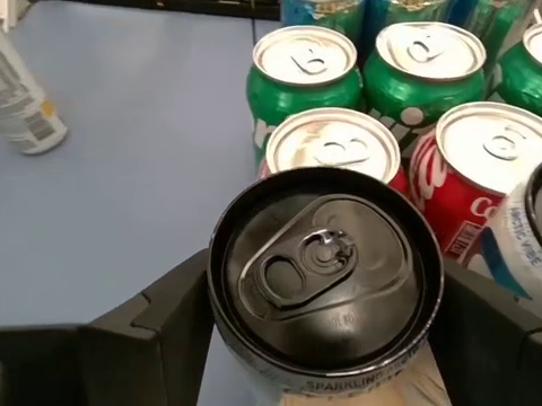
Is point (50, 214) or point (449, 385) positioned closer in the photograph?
point (449, 385)

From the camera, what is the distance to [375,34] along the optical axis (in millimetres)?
223

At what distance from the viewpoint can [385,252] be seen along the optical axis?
0.091 meters

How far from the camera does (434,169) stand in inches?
5.82

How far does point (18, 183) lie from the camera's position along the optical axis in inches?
14.70

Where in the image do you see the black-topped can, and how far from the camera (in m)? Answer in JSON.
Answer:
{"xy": [323, 276], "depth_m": 0.088}

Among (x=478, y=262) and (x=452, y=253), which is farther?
(x=452, y=253)

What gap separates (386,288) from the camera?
0.087 metres

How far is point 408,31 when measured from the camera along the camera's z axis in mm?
192

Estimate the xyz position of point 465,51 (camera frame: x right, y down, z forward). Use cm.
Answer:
(9.9, -7.7, 18.2)

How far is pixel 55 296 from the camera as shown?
0.297 meters

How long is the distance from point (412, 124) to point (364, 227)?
0.384 feet

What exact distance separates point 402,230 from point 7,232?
0.366m

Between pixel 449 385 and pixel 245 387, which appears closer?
pixel 449 385

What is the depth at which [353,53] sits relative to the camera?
0.614ft

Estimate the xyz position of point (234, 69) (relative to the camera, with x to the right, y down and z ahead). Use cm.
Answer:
(-4.8, -17.5, 48.1)

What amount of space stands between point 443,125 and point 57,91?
1.556ft
